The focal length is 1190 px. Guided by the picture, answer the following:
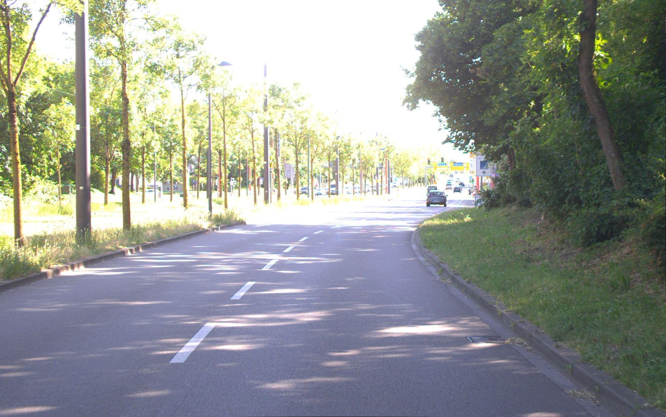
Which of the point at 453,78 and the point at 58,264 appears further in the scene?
the point at 453,78

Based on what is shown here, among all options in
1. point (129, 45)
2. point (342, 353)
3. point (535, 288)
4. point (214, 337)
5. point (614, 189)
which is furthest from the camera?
point (129, 45)

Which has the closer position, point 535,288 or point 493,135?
point 535,288

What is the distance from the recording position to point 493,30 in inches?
1416

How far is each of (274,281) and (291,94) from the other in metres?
51.4

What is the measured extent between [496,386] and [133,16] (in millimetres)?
23160

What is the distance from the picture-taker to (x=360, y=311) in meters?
15.0

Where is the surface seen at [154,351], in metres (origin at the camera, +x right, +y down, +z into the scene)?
(-1.65, 1.36, 11.11)

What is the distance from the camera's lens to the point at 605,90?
1868 cm

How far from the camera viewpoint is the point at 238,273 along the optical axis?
69.1 feet

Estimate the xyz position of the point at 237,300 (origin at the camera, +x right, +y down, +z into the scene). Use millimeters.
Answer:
(-1268, 1293, 16209)

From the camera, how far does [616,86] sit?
18.8 metres

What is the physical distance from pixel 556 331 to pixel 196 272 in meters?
10.5

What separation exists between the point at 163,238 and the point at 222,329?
17.8m

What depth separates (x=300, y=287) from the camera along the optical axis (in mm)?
18350

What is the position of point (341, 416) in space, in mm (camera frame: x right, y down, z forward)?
(70, 1429, 8067)

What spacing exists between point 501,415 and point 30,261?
11.8 m

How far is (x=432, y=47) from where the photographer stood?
4080 centimetres

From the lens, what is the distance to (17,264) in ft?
57.8

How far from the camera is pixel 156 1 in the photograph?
29.9m

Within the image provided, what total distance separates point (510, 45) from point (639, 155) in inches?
624

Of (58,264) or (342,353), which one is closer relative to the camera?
(342,353)

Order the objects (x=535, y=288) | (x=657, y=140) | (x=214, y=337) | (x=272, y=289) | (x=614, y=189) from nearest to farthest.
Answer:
(x=214, y=337), (x=535, y=288), (x=272, y=289), (x=614, y=189), (x=657, y=140)
